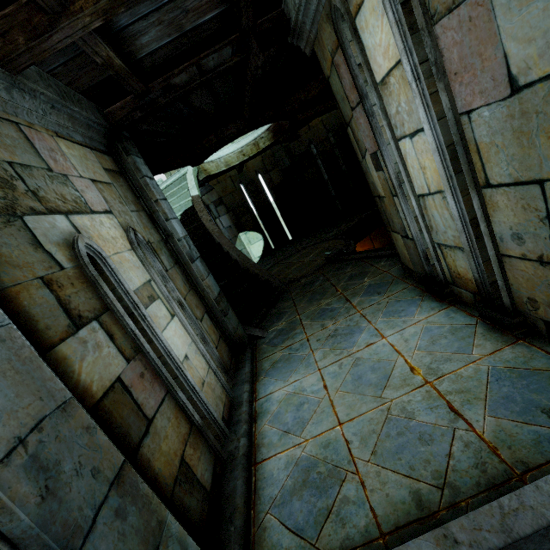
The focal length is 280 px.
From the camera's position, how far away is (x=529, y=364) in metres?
2.32

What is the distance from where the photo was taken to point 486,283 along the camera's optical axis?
2.82m

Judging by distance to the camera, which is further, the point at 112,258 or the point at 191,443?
the point at 112,258

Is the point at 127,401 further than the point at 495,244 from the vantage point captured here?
No

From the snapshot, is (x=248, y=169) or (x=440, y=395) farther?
(x=248, y=169)

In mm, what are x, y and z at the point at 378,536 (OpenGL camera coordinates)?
(671, -1696, -1782)

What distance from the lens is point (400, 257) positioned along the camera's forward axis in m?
4.80

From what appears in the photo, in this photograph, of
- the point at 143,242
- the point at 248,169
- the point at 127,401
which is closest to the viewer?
the point at 127,401

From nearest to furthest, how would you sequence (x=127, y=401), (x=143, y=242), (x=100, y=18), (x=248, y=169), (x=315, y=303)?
(x=127, y=401) < (x=100, y=18) < (x=143, y=242) < (x=315, y=303) < (x=248, y=169)

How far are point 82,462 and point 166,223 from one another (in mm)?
3509

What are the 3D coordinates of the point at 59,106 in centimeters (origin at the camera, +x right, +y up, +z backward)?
(-228, 178, -292)

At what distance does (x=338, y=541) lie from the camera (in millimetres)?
1859

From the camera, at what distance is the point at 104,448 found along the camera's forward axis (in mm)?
1449

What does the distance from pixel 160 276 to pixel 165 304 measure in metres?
0.45

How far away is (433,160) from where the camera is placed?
2.68m

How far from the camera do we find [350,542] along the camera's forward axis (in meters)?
1.82

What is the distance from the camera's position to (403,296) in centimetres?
421

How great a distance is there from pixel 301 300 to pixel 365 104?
12.6 ft

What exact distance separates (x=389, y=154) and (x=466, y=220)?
1.27 metres

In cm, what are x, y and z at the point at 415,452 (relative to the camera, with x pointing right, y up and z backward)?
(109, -138, -213)

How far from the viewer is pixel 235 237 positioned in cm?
1303

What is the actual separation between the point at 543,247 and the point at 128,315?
3.48m

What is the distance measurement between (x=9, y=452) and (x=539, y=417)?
3058 mm
